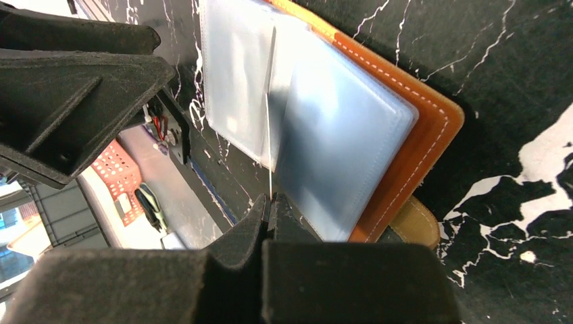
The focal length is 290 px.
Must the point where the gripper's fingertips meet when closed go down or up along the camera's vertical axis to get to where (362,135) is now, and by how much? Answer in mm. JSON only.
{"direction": "up", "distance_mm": 29}

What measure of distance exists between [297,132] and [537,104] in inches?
3.58

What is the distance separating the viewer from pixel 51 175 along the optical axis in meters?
0.145

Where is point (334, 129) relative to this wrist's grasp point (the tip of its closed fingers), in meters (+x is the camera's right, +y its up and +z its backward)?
(0.028, 0.032, 0.026)

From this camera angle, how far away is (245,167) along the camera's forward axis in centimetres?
23.6

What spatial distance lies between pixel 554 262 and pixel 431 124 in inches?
2.27

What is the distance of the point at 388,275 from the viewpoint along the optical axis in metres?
0.031

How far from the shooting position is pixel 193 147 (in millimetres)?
329

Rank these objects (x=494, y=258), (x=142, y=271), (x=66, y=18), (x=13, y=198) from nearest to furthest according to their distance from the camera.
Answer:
(x=142, y=271), (x=494, y=258), (x=66, y=18), (x=13, y=198)

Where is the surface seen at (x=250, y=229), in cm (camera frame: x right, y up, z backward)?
(-1.2, -2.1, -9.5)

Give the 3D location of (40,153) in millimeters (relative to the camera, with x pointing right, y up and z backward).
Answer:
(-120, 6, -142)

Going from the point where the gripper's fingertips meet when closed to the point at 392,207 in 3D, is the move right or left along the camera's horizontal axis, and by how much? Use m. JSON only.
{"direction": "right", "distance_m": 0.051}

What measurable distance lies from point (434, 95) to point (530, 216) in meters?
0.049

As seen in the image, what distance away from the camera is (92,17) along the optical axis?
1.435 ft

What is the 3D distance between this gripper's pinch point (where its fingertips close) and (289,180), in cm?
1.9

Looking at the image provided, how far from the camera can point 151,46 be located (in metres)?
0.204

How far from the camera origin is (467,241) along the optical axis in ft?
0.368

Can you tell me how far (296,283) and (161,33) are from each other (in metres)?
0.290

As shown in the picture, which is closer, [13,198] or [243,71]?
[243,71]

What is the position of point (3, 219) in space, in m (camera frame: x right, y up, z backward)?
(-2.282, -0.435, -2.337)

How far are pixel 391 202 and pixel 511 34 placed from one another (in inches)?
2.63

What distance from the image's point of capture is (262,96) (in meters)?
0.159

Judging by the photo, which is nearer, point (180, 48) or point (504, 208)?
point (504, 208)

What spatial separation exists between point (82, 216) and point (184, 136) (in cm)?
236.6

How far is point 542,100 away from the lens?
0.257 feet

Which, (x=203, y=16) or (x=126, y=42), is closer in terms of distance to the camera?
(x=203, y=16)

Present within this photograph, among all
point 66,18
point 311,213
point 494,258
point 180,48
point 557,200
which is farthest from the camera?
point 180,48
